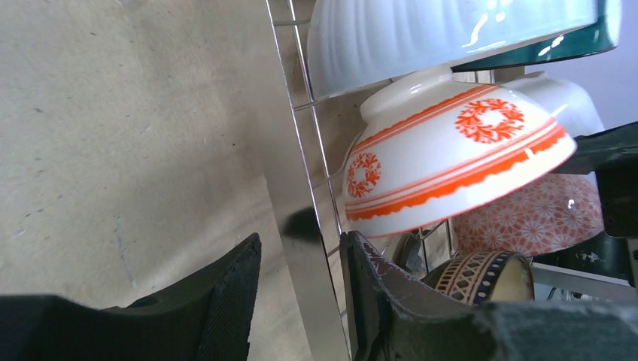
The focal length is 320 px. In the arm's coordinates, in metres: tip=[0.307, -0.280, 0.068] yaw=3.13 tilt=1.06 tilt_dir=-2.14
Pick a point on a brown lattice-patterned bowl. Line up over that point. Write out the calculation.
Brown lattice-patterned bowl: pixel (481, 274)
Spot straight below the gripper: (244, 226)
Offset right in the image ≈ 0.092 m
Offset up in the image ≈ -0.026 m
Image right, in the arm's axes = (cos(yaw), sin(yaw)) = (cos(3.13), sin(3.13)) = (-1.000, 0.012)
Image up, in the arm's axes = (-sin(yaw), cos(yaw)) = (-0.012, -1.000)
Move = offset right × image right + offset up × image up = 0.092 × (-1.000, 0.012) + (-0.026) × (-0.012, -1.000) = (-0.092, 0.027) m
New position = tip + move = (0.307, -0.280) + (-0.092, 0.027) = (0.215, -0.253) m
Distance to move = √((-0.092)² + 0.027²) = 0.096 m
Lined up before the move (within 0.02 m)? 0.096 ≥ 0.02, so no
